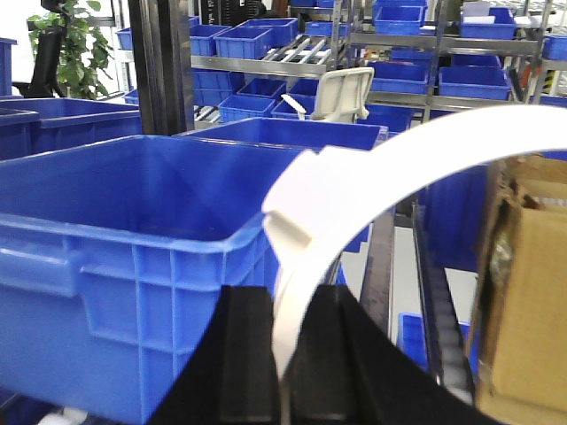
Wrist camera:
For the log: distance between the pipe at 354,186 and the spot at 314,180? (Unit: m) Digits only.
0.012
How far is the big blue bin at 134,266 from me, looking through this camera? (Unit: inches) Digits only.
11.7
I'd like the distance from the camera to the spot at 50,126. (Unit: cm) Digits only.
77.8
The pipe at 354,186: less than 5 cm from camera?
no
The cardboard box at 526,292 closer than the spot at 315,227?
no
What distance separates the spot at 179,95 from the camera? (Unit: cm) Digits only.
101.3
